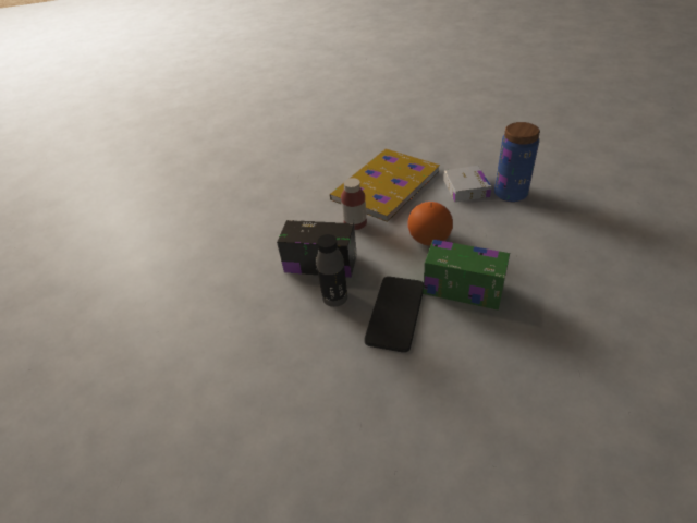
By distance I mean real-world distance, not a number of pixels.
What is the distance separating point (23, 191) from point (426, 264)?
100.4cm

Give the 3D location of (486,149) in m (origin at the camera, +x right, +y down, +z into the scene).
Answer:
(0.323, -0.262, 1.121)

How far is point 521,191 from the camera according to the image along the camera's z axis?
0.945 metres

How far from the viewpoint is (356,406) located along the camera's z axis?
663mm

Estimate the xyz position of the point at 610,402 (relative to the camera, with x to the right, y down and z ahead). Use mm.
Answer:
(350, 188, 638)

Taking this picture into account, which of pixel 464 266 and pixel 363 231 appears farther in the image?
pixel 363 231

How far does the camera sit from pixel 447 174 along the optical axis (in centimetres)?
101.1

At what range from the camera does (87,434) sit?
2.182 ft

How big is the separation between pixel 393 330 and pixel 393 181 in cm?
39.9

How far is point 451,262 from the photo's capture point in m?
0.752

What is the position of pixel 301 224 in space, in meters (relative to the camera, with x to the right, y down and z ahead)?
(-0.084, -0.065, 0.848)

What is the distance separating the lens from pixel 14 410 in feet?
2.306

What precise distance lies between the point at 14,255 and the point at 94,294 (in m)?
0.250

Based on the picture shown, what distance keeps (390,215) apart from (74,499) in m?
0.682

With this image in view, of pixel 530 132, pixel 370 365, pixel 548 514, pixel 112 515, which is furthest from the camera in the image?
pixel 530 132

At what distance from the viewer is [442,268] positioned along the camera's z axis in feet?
2.458

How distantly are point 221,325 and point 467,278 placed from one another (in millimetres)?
407

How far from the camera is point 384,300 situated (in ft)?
2.597

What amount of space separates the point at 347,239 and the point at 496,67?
0.969m

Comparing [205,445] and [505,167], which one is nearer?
[205,445]

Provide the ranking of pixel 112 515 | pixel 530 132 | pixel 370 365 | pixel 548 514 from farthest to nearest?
pixel 530 132, pixel 370 365, pixel 112 515, pixel 548 514

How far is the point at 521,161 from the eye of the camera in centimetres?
89.8
